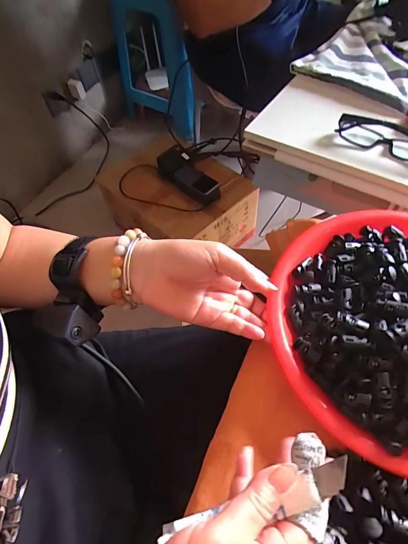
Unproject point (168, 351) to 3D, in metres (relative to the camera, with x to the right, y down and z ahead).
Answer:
(-0.041, 0.092, 0.381)

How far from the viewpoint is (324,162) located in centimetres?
44.1

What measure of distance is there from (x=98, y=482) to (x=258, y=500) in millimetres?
189

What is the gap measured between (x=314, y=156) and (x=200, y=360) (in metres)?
0.308

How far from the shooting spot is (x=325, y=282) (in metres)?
0.335

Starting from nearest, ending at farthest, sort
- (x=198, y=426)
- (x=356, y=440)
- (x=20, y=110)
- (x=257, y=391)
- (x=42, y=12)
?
(x=356, y=440) → (x=257, y=391) → (x=198, y=426) → (x=42, y=12) → (x=20, y=110)

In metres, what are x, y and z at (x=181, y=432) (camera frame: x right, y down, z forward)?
(-0.024, 0.171, 0.349)

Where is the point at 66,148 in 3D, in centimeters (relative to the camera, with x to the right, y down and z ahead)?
(-48.4, -43.7, 116.2)

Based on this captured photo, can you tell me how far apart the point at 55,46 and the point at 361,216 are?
1.116 m

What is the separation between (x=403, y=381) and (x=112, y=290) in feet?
0.829

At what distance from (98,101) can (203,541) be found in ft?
4.600

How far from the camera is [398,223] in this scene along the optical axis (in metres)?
0.369

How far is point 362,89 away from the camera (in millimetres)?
507

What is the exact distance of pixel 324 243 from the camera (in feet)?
1.209

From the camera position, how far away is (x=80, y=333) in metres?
0.278

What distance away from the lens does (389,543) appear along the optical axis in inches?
8.95

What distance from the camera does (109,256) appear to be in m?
0.286

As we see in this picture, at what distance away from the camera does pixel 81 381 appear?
1.088ft

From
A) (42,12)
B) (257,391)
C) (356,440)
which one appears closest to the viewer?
(356,440)

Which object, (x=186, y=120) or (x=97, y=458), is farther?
(x=186, y=120)

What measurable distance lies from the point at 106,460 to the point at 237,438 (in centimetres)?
13.3

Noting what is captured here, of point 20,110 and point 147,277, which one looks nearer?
point 147,277

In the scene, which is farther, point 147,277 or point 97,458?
point 97,458
